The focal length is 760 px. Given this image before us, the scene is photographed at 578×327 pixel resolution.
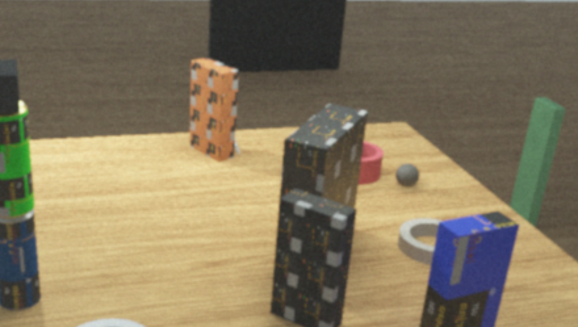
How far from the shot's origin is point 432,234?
121.5cm

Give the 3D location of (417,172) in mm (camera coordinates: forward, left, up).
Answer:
(1364, -229, -17)

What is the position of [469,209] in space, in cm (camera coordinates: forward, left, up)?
(131.9, -31.3, -8.0)

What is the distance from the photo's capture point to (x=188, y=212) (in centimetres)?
122.9

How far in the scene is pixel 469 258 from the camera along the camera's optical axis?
0.880 metres

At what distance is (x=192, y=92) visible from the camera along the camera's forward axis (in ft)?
4.692

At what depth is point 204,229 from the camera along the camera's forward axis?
1181 millimetres

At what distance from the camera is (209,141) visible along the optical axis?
4.673ft

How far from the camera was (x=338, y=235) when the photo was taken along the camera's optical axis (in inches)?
35.08

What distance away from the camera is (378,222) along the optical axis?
1.248m
